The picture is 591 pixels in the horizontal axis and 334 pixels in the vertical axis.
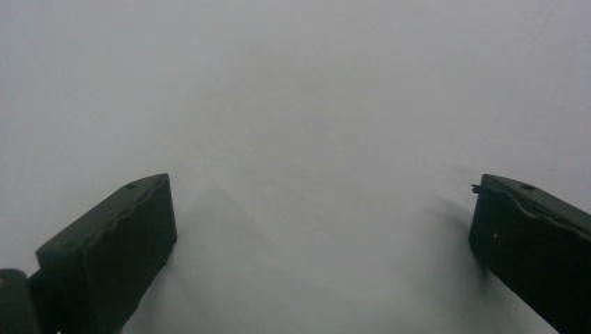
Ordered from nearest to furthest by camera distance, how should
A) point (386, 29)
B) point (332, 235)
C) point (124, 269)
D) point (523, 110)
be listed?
point (124, 269) → point (332, 235) → point (523, 110) → point (386, 29)

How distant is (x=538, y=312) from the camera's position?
0.064 meters

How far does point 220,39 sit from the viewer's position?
0.135m

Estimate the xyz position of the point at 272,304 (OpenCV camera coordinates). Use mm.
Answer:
(-6, 40, 87)

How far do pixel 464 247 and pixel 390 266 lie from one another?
0.025 m

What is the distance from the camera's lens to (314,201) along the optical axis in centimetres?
10.1

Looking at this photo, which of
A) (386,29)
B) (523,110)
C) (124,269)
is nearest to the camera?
(124,269)

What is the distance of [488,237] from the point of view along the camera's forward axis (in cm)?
7.7

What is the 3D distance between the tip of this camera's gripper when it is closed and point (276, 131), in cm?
2.5

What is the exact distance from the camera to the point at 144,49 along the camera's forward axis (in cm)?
13.3

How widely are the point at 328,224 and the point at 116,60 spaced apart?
0.372 ft

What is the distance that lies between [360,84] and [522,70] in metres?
0.069

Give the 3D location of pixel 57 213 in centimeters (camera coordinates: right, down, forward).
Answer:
(-7.8, 1.6, 9.9)

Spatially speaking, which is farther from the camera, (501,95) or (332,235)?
(501,95)

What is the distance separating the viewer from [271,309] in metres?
0.087

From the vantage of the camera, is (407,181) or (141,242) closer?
(141,242)

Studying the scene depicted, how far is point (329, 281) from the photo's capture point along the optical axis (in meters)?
0.090

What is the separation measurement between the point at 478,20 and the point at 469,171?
0.270 feet

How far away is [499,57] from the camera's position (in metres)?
0.129

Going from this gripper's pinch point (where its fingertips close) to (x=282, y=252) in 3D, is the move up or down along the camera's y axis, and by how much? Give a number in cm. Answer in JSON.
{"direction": "down", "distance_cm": 2.0}

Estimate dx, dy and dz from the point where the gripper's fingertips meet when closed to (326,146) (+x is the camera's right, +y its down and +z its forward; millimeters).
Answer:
(3, -14, -2)

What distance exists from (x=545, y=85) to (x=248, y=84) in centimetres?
12.1

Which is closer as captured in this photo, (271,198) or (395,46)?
(271,198)

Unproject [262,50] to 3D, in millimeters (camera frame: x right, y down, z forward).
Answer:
(-14, -50, 132)

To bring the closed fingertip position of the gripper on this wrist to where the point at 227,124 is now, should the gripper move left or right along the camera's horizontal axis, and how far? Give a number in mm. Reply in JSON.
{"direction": "left", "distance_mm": 34}

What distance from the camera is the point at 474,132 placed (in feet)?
0.369
